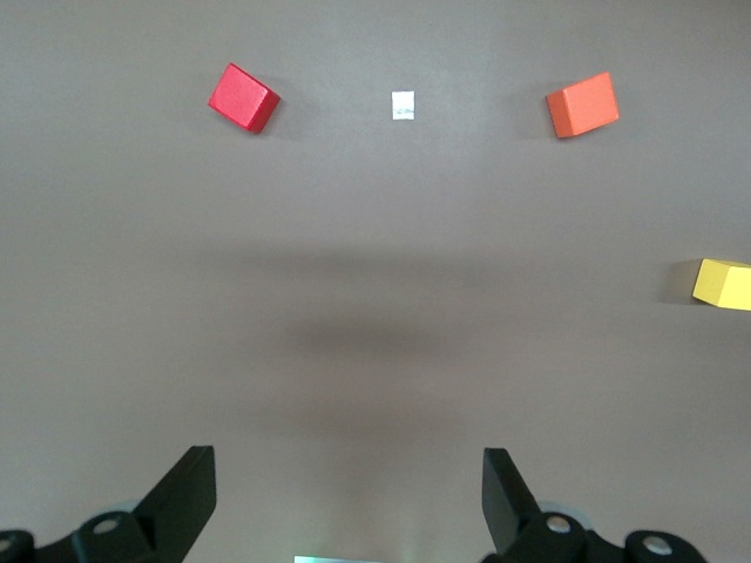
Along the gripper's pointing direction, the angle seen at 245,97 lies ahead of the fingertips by 32.1 cm.
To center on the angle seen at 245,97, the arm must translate left.
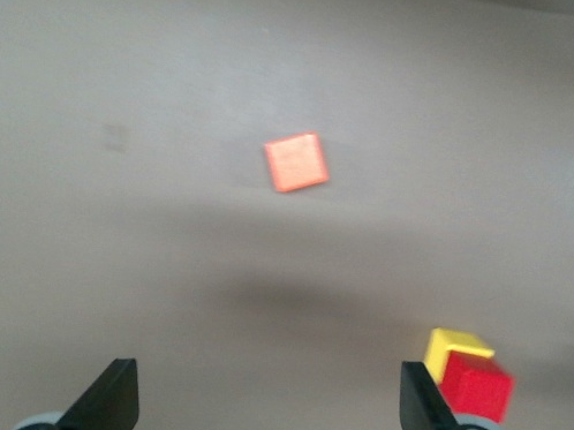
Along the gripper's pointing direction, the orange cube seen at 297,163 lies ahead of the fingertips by 28.3 cm.
